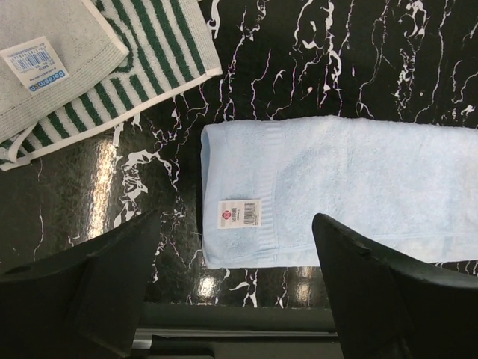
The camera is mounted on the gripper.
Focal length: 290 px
What lateral correction lines the TCP up with the cloth at (396, 181), in mm? Tell me briefly.
Answer:
194 mm to the right, roughly.
How far must you still advance to be level with the white label at (33, 61), in mm? Tell me briefly.
Answer:
139 mm from the fingertips.
Sideways, where's the ribbed green-striped towel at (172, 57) compared to the fingertips, in mm? Tell me briefly.
Answer:
I'd say 65 mm to the left.
